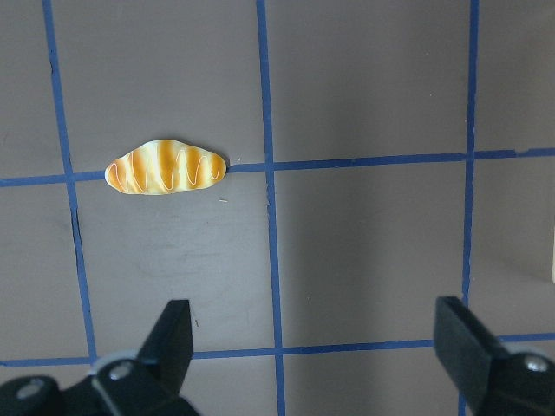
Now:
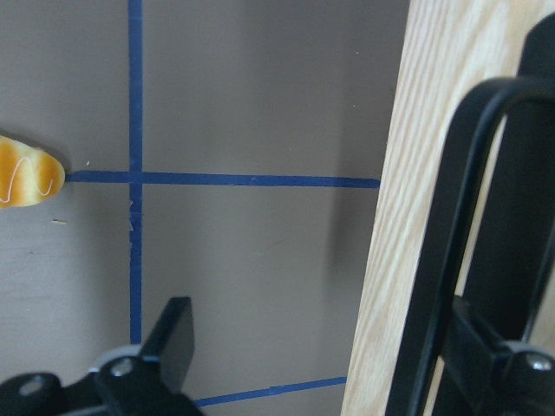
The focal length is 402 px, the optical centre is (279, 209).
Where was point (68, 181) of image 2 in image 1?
[228, 172]
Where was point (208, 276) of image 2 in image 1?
[326, 240]
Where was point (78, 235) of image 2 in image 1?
[235, 209]
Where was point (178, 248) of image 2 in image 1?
[302, 218]
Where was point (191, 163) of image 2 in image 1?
[307, 153]
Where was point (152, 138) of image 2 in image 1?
[279, 137]
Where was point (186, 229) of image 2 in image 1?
[307, 203]
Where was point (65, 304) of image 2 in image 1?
[228, 260]
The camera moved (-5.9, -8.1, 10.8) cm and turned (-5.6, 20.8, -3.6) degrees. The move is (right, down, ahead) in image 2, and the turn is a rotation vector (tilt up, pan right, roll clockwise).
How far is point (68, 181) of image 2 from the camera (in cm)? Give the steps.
Match in image 1: (228, 172)
Lens distortion: small
With the camera's turn undone = (228, 172) rotated by (5.6, -20.8, 3.6) degrees = (67, 116)
Shift in y = 116 − 181 = -65 px
Pixels from centre = 116 − 209 = -93 px
Depth = (focal length × move down − pixels from centre × move ahead) ÷ shift = (402 × (-8.1) − (-93) × 10.8) ÷ (-65) = (-3256.2 − (-1004.4)) ÷ (-65) = -2251.8 ÷ (-65) = 34.6 cm
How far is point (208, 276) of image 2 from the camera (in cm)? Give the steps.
Match in image 1: (326, 240)
Lens distortion: small
With the camera's turn undone = (326, 240) rotated by (5.6, -20.8, 3.6) degrees = (177, 199)
Shift in y = 199 − 276 = -77 px
Pixels from centre = 199 − 209 = -10 px
Depth = (focal length × move down − pixels from centre × move ahead) ÷ shift = (402 × (-8.1) − (-10) × 10.8) ÷ (-77) = (-3256.2 − (-108)) ÷ (-77) = -3148.2 ÷ (-77) = 40.9 cm
